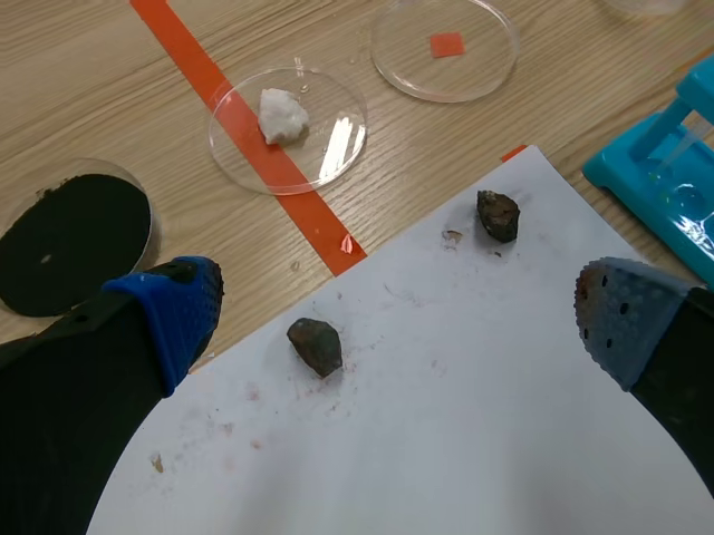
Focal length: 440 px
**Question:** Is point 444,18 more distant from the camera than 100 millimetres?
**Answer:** yep

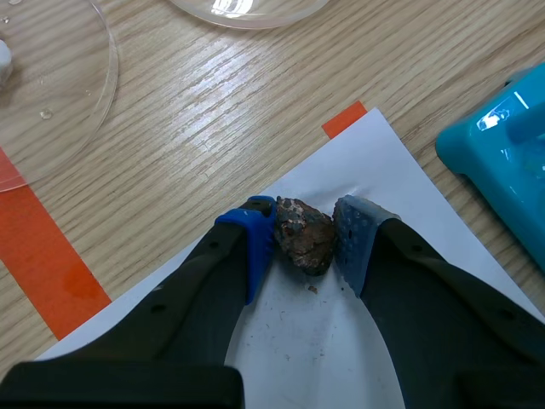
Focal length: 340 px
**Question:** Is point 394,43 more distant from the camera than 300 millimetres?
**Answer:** nope

